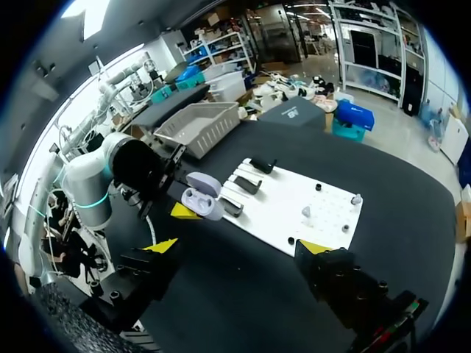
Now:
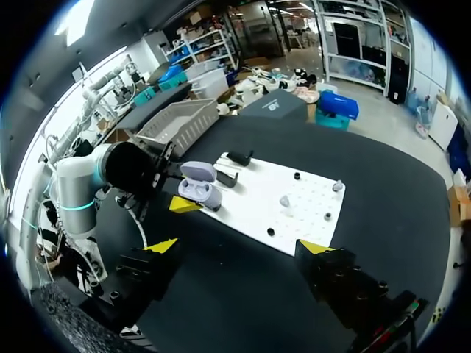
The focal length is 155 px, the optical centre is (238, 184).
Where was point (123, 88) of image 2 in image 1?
[140, 85]
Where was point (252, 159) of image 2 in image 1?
[274, 168]
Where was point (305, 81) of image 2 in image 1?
[323, 89]
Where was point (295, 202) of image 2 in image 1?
[315, 213]
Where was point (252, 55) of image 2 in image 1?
[270, 59]
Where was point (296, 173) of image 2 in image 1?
[318, 185]
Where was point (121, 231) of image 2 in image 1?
[133, 228]
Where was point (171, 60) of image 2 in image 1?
[188, 60]
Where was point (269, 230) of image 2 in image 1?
[290, 239]
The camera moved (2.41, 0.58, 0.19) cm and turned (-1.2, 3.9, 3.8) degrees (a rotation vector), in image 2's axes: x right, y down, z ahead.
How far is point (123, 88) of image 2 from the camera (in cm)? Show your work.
In image 1: (140, 85)
Lens distortion: too large to triangulate
Estimated depth ≈ 127.4 cm
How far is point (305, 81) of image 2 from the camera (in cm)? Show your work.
In image 1: (323, 89)
Lens distortion: too large to triangulate
Estimated depth ≈ 92.9 cm
